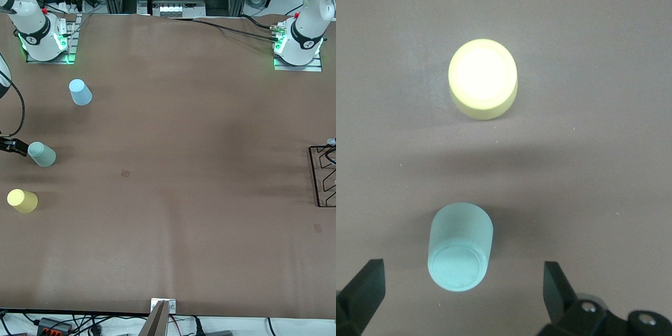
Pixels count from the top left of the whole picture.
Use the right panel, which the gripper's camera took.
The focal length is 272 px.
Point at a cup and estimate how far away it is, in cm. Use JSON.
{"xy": [460, 245], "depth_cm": 25.0}
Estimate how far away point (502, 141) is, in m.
0.309
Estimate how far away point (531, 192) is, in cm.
32.1
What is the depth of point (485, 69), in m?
0.219
